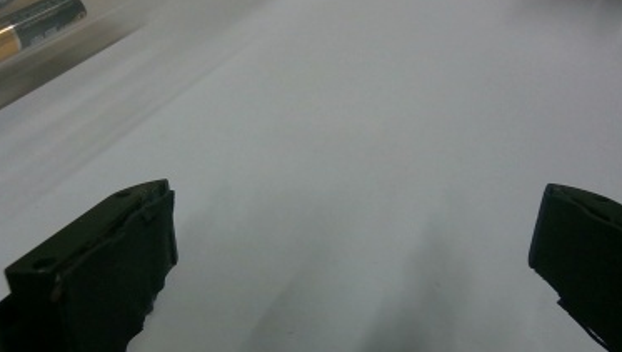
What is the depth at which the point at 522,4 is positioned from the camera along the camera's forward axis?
0.869 feet

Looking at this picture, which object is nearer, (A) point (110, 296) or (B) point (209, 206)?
(A) point (110, 296)

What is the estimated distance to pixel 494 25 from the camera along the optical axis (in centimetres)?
24.6

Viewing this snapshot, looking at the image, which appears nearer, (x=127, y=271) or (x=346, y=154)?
(x=127, y=271)

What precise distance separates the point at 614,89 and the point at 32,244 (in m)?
0.307

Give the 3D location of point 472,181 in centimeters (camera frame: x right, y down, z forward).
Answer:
(7.6, 0.2, 16.7)

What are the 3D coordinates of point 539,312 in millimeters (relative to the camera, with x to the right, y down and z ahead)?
(86, 51, 132)

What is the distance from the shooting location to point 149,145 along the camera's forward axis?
0.171 m

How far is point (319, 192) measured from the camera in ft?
0.524

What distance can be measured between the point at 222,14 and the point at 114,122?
10.7 cm

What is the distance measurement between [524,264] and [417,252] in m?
0.044

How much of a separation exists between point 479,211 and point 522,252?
0.078 ft

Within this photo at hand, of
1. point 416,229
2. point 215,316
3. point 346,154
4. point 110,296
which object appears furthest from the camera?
point 346,154

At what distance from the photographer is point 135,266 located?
7.3cm

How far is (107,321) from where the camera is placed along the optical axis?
0.064 m

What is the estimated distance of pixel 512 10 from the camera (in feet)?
0.850

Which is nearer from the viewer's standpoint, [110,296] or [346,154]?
[110,296]

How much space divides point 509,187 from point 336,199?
0.082m

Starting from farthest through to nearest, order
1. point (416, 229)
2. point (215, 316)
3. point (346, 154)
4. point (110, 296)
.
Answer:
point (346, 154) > point (416, 229) > point (215, 316) > point (110, 296)

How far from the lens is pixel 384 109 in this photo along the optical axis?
19.3 centimetres

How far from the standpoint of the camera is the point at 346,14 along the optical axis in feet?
0.805

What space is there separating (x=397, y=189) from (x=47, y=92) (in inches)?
7.26

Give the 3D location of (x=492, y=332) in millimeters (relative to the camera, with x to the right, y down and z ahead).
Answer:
(66, 57, 127)
